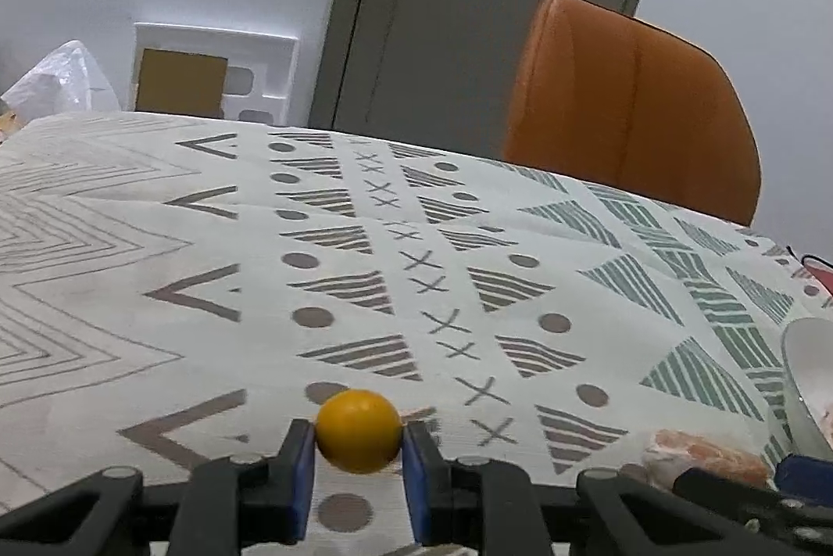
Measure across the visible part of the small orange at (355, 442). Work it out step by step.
Physical size ≈ 2.2 cm
Opposite edges: (350, 473), (364, 390)
Size in pixels = √((364 - 350)² + (473 - 390)²) = 84 px
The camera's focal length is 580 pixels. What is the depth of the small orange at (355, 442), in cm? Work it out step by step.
Distance = focal length · physical size / size in pixels = 580 · 2.2 / 84 = 15.2 cm
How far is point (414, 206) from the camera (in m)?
0.366
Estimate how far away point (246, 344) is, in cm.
22.9
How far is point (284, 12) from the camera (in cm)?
144.1
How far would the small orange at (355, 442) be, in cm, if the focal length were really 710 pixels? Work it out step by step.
Distance = focal length · physical size / size in pixels = 710 · 2.2 / 84 = 18.6 cm
